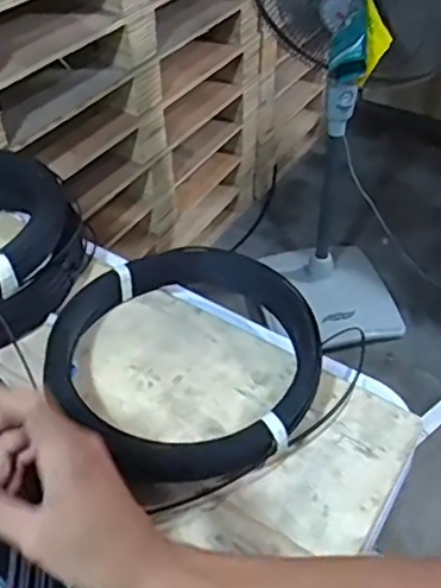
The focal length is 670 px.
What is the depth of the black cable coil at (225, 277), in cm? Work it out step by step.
Edge pixels: (43, 364), (321, 364)
Actual size ≈ 31.5 cm
Size in pixels = 321 - 43 = 278 px
Depth = focal length * actual size / size in pixels = 670 * 31.5 / 278 = 75.9 cm
